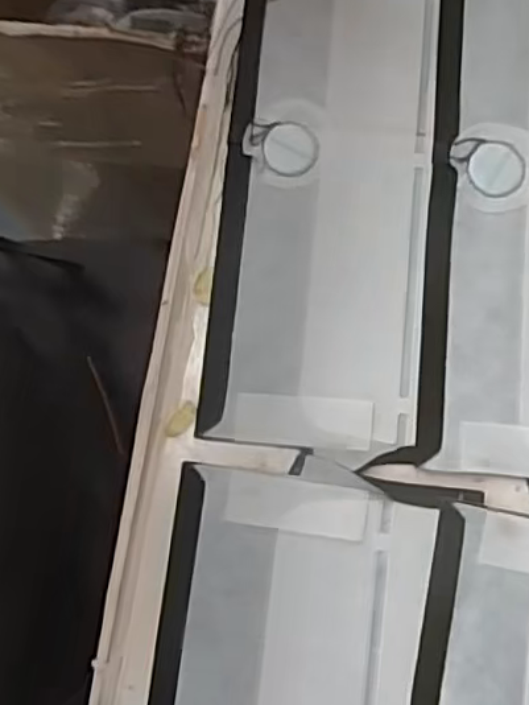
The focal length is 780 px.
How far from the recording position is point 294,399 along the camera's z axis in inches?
11.30

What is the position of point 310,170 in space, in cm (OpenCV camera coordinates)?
(1.8, -7.0, 30.7)

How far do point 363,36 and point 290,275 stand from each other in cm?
10.2

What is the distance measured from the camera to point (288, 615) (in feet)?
0.87

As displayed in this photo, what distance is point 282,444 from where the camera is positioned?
28.3 cm

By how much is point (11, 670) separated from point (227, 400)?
0.506 feet

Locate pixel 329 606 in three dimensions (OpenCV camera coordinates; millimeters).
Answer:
(22, 89, 266)

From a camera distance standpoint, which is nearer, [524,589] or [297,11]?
[524,589]

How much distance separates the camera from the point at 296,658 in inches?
10.31

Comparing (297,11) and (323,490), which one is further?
(297,11)

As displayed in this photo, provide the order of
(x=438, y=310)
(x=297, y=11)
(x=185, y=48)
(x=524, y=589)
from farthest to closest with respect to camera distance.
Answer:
(x=185, y=48) > (x=297, y=11) > (x=438, y=310) > (x=524, y=589)

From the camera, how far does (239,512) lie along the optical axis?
0.28m

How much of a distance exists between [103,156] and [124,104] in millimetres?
68

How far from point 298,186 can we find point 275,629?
0.543 ft

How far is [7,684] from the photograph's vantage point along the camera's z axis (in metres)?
0.33

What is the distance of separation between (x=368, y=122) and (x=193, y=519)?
6.54 inches

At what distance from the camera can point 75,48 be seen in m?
0.44

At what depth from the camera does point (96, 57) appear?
1.443 feet

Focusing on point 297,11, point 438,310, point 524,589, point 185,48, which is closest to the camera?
point 524,589

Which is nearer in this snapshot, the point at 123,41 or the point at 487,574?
the point at 487,574

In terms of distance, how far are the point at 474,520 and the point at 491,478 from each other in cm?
1.7

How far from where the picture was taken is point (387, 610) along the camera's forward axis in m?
0.26

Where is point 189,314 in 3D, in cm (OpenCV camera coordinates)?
(-2.8, -1.4, 30.1)
